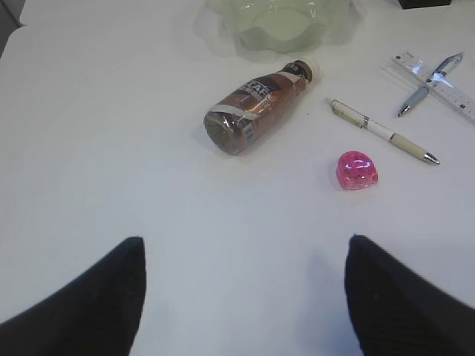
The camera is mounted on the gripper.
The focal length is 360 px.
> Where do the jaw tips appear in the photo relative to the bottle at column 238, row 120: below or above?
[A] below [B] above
A
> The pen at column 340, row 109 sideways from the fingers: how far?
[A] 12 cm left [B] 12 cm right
B
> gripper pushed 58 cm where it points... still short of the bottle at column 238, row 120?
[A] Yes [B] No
B
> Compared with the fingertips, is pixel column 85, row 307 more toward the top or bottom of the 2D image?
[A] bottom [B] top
A
